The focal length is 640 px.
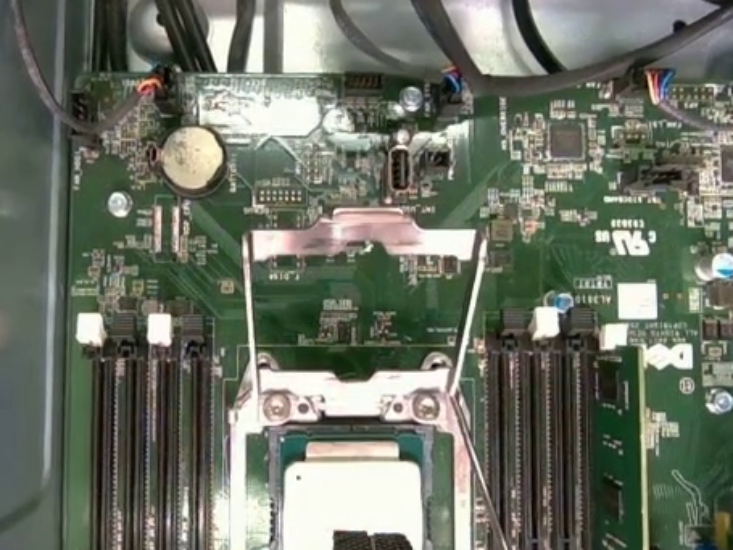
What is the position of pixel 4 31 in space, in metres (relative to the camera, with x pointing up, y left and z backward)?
(0.064, 0.095, -0.161)

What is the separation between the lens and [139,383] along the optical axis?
19.2 cm

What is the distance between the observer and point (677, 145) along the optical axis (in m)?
0.221

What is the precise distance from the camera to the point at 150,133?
20.4 cm

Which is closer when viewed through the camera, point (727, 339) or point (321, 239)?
point (321, 239)

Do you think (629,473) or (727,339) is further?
(727,339)

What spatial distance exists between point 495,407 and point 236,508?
87 millimetres

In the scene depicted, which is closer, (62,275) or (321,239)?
(321,239)

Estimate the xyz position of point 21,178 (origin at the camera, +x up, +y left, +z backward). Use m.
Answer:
(0.027, 0.096, -0.171)

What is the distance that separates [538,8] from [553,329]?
119mm

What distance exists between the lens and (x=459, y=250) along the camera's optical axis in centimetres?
16.4

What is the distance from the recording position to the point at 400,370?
20.4 centimetres

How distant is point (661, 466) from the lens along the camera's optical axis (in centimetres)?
21.1

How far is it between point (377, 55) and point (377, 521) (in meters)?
0.156

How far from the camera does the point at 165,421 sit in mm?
193

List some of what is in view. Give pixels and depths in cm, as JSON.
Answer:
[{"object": "thin metal cpu cover", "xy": [363, 233], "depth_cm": 15.7}, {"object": "silver-grey square cpu", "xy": [355, 495], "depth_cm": 19.2}]

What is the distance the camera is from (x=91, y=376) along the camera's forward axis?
19.3cm

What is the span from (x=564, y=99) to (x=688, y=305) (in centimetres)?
7.9
